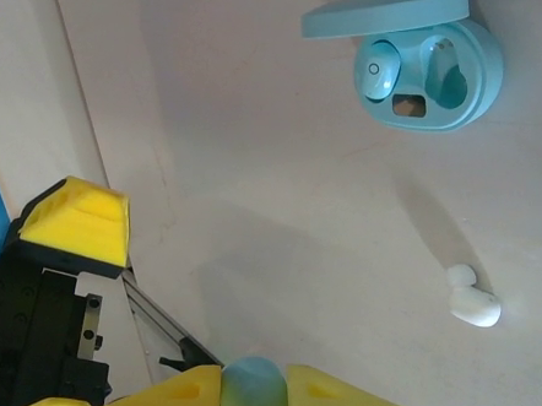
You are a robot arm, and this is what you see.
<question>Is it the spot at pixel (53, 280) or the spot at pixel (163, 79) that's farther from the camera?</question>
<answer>spot at pixel (163, 79)</answer>
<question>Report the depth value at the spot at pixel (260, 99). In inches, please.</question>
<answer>11.6</answer>
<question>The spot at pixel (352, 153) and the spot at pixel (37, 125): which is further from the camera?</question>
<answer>spot at pixel (37, 125)</answer>
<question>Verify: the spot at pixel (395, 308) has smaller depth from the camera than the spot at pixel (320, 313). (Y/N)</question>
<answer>Y</answer>
